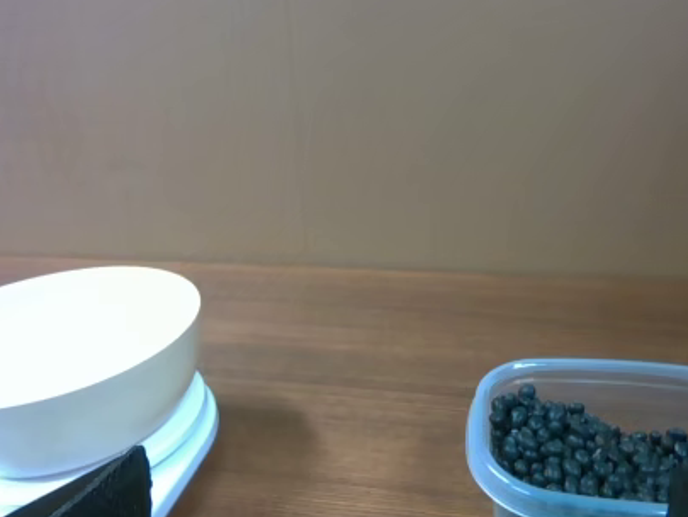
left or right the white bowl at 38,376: Left.
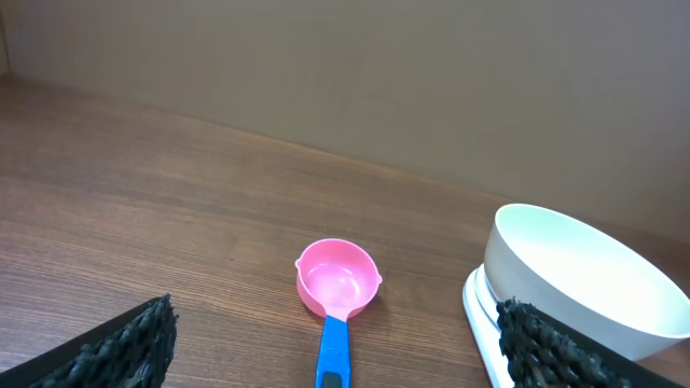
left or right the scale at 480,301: Right.
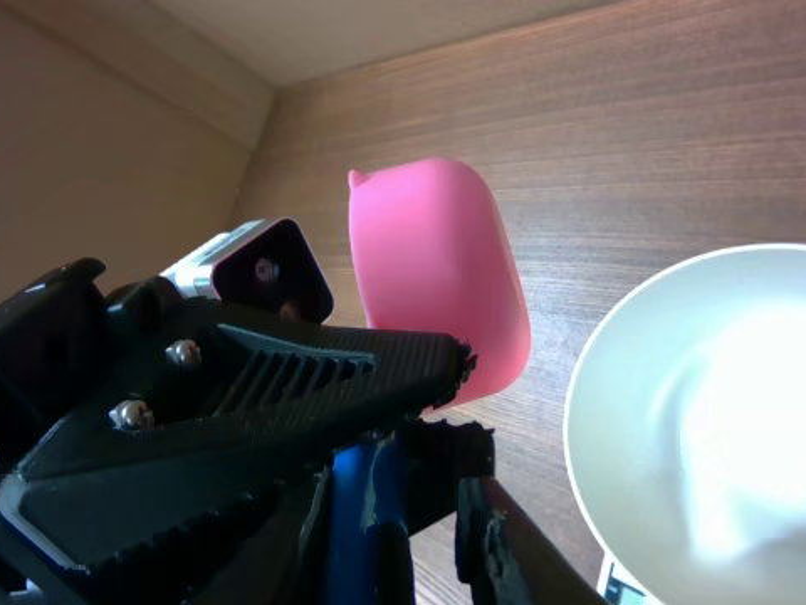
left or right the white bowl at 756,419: Right.
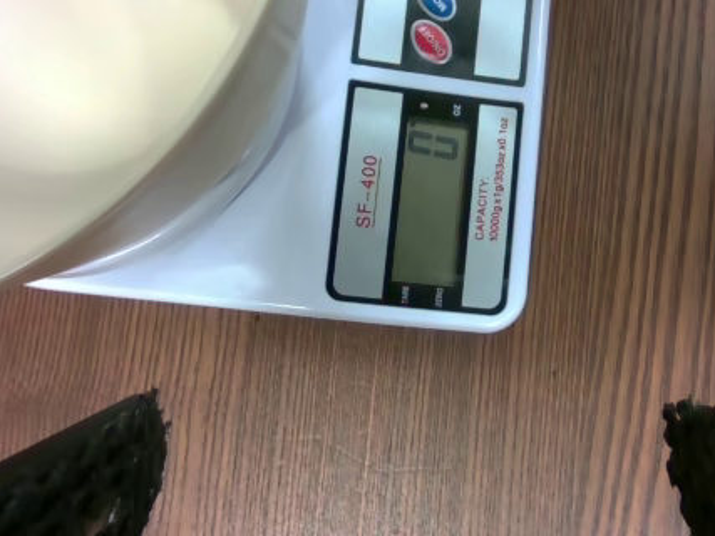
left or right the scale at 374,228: Left.
